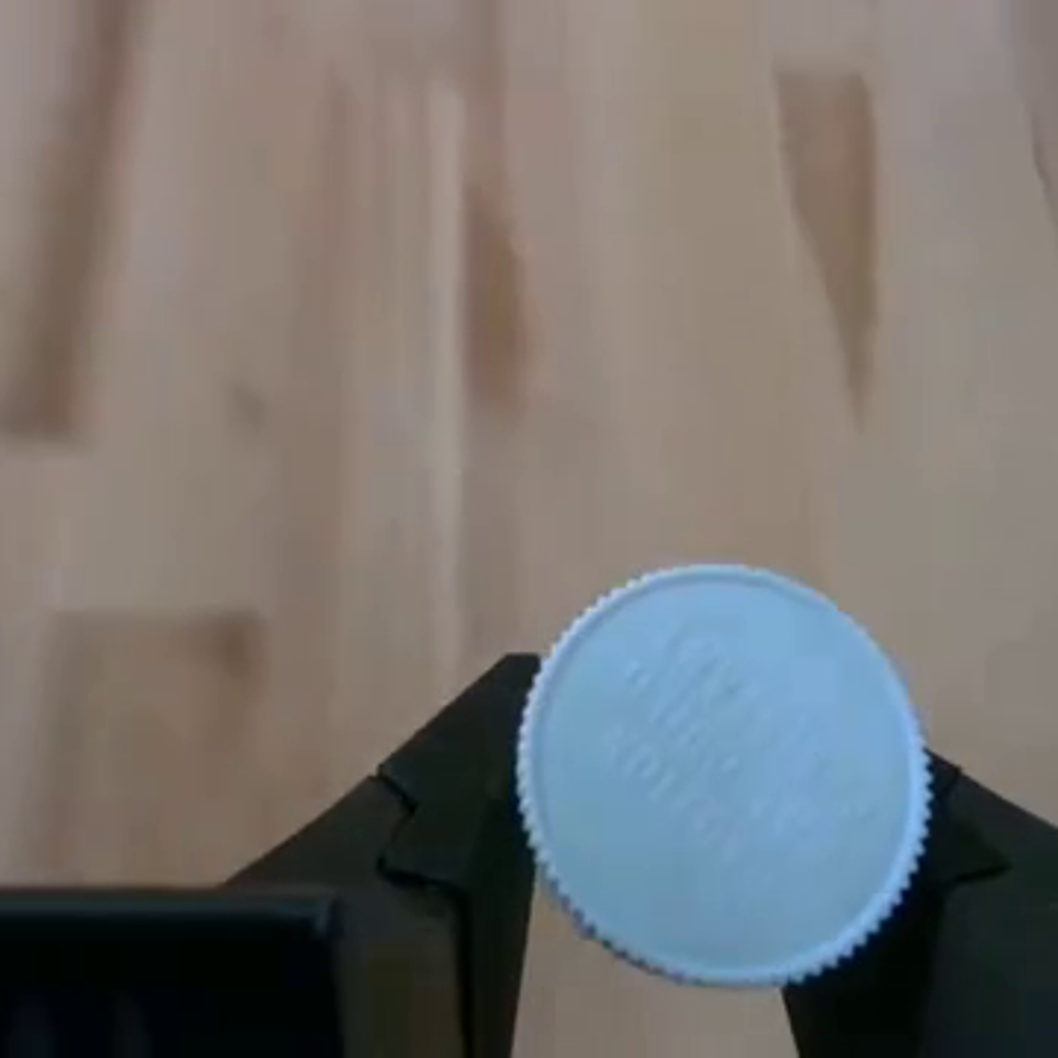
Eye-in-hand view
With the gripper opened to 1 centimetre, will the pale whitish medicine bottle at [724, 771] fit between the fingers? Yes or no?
no
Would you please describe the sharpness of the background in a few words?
Soft and somewhat blurry
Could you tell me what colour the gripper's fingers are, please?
The gripper's fingers are black.
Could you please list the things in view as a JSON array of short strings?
["round ridged cap", "gripper fingers", "wooden surface"]
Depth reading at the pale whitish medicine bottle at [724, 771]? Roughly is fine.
7 centimetres
